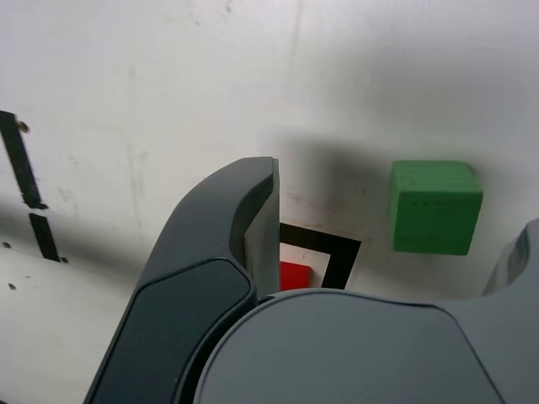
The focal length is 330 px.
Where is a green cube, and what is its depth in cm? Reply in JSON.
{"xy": [436, 195], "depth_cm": 16.6}
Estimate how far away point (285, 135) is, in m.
0.210
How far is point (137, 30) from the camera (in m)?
0.196
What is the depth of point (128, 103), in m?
0.223
